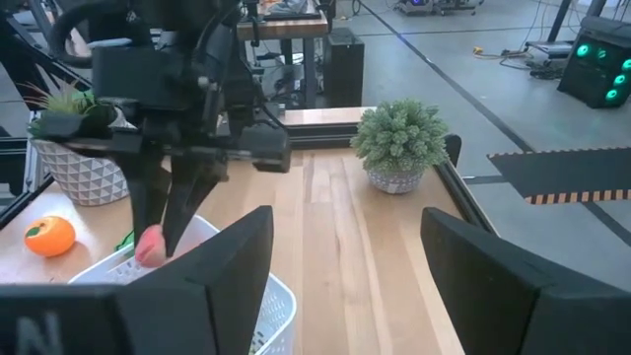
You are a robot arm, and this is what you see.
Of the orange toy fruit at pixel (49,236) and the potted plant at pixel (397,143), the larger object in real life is the potted plant.
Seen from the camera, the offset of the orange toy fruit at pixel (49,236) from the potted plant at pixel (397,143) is 48 cm left, 13 cm down and 3 cm back.
